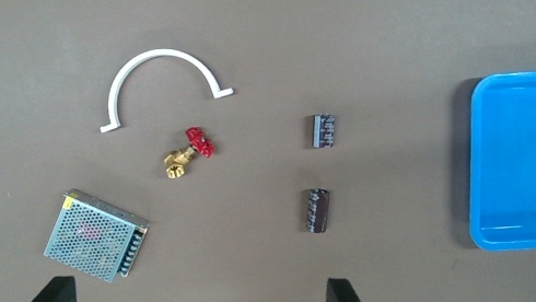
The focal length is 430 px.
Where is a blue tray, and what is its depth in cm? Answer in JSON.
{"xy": [522, 161], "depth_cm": 64.6}
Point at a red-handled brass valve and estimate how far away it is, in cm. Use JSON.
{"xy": [176, 159], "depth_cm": 61.6}
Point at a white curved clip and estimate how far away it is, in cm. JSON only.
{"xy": [154, 54], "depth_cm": 61.4}
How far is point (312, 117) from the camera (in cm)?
63.9
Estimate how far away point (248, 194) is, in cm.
65.3
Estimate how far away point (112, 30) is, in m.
0.622
